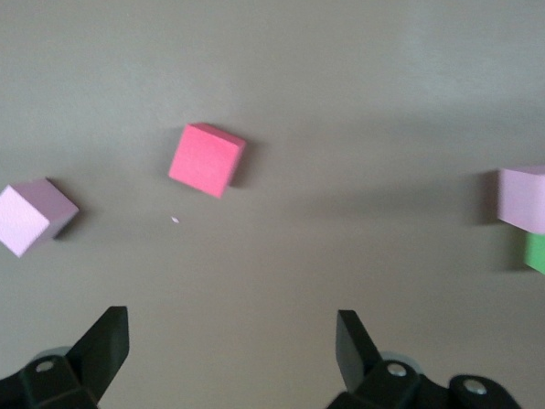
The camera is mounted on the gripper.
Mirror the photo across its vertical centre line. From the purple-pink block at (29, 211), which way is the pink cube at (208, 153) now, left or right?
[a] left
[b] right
a
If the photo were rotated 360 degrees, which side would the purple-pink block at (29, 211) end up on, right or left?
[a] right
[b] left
b
